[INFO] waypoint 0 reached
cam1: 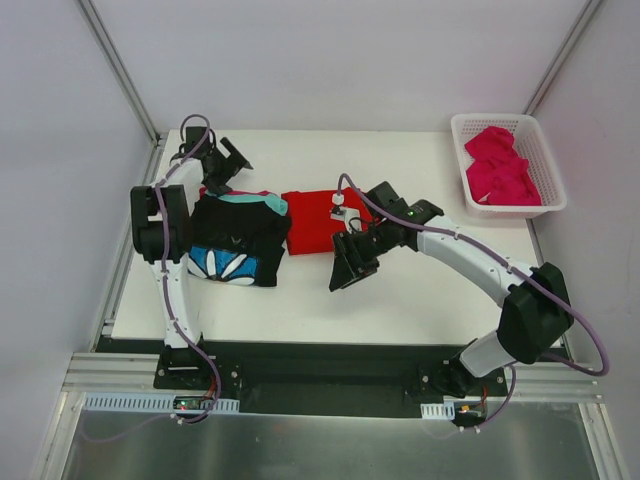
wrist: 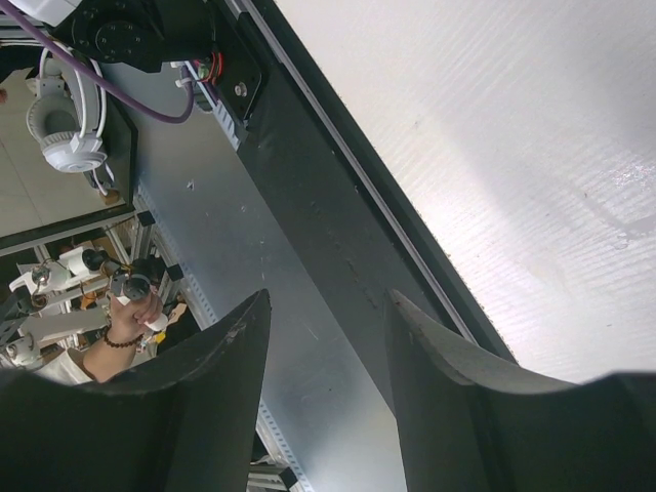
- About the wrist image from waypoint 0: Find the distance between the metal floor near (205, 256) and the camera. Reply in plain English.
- From where the picture was taken, the metal floor near (205, 256) is about 649 millimeters away.
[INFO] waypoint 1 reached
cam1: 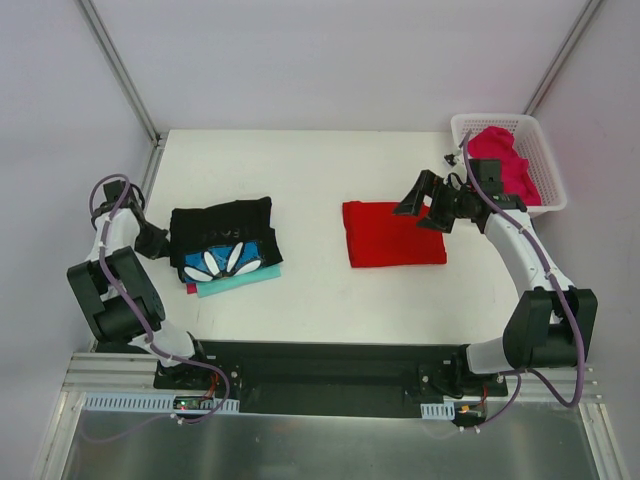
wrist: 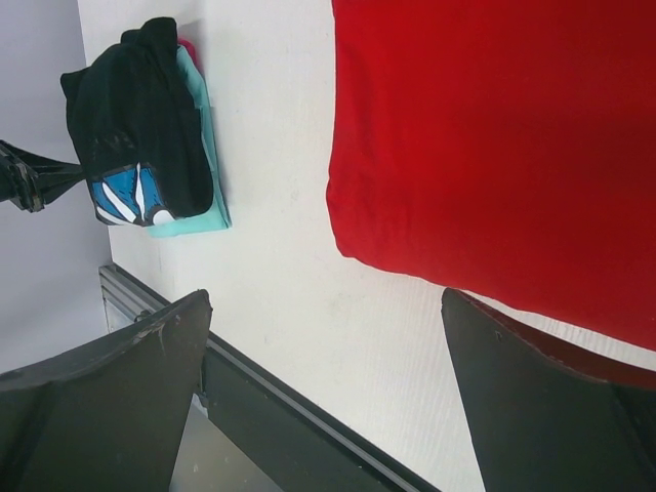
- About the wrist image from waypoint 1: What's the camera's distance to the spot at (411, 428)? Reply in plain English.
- The spot at (411, 428) lies at roughly 360 millimeters from the camera.
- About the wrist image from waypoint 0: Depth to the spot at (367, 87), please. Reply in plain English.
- The spot at (367, 87) sits 301 millimeters from the camera.
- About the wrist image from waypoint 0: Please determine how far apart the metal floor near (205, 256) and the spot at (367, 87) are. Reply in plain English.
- The 3D distance between the metal floor near (205, 256) and the spot at (367, 87) comes to 437 millimeters.
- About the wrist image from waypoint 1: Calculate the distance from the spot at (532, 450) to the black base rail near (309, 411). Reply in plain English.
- The spot at (532, 450) and the black base rail near (309, 411) are 407 millimeters apart.
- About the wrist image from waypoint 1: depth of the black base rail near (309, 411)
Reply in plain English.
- The depth at the black base rail near (309, 411) is 461 millimeters.
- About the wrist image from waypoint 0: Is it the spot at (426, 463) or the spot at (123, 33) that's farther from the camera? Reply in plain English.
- Of the spot at (426, 463) and the spot at (123, 33), the more remote from the camera is the spot at (123, 33).
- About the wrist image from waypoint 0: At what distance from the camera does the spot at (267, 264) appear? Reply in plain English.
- From where the picture was taken, the spot at (267, 264) is about 506 millimeters away.
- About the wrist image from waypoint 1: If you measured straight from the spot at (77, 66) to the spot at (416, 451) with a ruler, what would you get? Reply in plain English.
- The spot at (416, 451) lies at a distance from the spot at (77, 66) of about 831 millimeters.
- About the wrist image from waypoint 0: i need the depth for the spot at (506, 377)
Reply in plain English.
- Measured from the camera, the spot at (506, 377) is 69 millimeters away.
